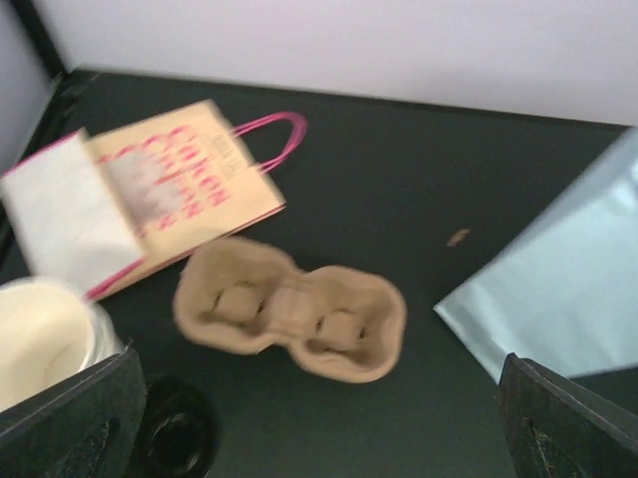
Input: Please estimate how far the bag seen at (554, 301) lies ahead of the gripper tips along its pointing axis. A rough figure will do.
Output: Approximately 19 cm.
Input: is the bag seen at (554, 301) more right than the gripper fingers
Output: Yes.
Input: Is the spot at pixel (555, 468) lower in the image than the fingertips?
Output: Yes.
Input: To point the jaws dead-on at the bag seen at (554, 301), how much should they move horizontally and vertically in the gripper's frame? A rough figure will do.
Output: Right by 18 cm / down by 11 cm.
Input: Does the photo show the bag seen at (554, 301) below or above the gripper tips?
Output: Above.
